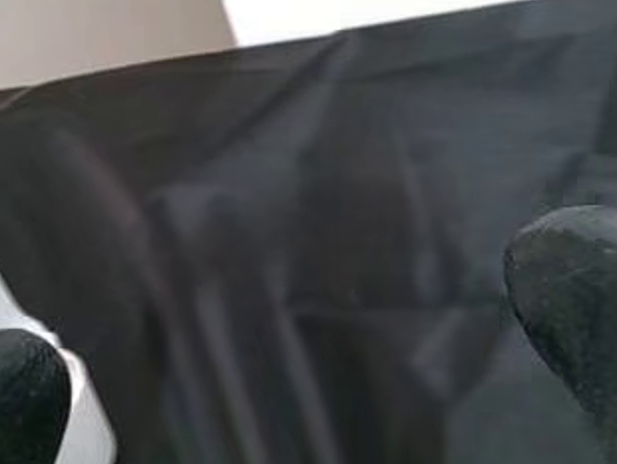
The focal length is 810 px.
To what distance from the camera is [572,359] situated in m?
0.09

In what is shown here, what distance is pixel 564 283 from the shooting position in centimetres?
9.2

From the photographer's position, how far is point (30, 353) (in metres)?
0.09

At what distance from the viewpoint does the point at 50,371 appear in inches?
3.56
